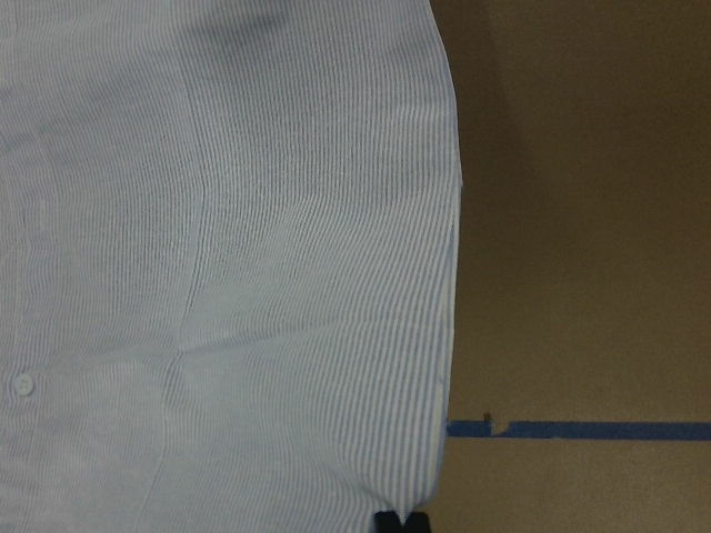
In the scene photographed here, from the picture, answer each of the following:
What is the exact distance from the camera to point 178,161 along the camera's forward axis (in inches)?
11.81

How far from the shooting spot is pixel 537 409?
10.96 inches

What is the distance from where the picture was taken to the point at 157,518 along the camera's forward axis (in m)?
0.274

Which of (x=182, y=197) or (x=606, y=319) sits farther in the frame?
(x=182, y=197)

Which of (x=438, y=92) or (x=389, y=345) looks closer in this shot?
(x=389, y=345)

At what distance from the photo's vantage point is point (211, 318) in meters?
0.293

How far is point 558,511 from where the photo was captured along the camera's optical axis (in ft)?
0.921

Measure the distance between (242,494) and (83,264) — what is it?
181 mm

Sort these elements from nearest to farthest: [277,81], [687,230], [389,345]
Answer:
1. [389,345]
2. [687,230]
3. [277,81]

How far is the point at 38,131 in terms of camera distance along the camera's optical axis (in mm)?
318

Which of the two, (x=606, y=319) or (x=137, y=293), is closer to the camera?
(x=606, y=319)

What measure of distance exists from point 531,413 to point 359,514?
13.6 centimetres

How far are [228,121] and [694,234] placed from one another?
9.81 inches

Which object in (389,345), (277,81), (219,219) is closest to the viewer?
(389,345)

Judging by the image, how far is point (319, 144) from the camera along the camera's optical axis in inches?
11.02

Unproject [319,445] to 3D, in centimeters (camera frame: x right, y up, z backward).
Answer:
(-1.6, -7.6, -21.7)

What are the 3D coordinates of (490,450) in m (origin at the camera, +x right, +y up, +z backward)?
(0.074, -0.103, -0.286)

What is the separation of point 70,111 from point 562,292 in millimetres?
303

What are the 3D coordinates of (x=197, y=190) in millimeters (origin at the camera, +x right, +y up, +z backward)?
(-94, 44, -301)

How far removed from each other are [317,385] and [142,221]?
15.9cm

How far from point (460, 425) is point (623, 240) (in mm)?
131

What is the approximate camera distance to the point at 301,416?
0.232 meters

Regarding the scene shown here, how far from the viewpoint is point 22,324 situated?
1.130 ft
